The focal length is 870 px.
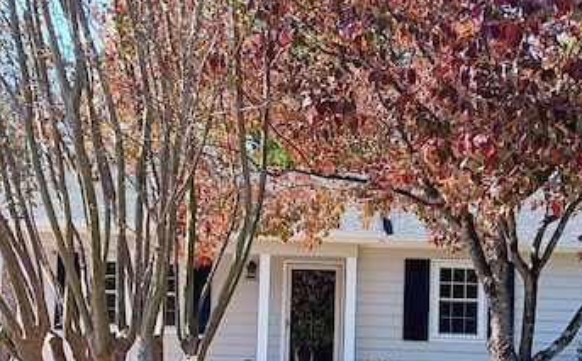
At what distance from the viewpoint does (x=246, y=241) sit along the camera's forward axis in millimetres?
5807

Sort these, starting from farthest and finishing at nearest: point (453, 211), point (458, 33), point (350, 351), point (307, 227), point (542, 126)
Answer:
point (350, 351) > point (307, 227) > point (453, 211) > point (458, 33) > point (542, 126)

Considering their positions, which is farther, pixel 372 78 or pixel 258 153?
pixel 258 153

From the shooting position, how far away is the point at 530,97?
195 inches

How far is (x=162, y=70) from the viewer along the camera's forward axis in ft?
17.7

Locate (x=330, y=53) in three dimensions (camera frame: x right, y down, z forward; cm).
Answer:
(28, -91, 632)

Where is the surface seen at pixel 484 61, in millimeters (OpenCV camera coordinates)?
(1193, -733, 5345)

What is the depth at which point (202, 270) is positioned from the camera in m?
13.3

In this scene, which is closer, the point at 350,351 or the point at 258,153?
the point at 258,153

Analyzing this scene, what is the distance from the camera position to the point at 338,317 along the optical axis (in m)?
13.8

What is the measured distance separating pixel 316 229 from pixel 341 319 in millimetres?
5048

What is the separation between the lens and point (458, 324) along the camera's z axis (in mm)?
13075

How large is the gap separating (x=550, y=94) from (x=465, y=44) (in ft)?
2.11

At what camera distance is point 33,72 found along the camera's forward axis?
19.3ft

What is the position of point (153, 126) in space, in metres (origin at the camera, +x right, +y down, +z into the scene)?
(-0.92, -0.36, 6.00)

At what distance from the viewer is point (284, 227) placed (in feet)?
27.6

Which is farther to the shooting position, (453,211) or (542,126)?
(453,211)

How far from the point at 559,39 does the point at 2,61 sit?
4049 millimetres

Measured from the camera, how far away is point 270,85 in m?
6.27

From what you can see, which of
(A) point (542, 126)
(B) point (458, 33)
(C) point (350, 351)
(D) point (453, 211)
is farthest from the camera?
(C) point (350, 351)

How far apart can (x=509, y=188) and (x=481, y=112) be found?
1.68 ft

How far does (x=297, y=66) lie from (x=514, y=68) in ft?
5.54

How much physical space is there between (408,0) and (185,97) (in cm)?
174
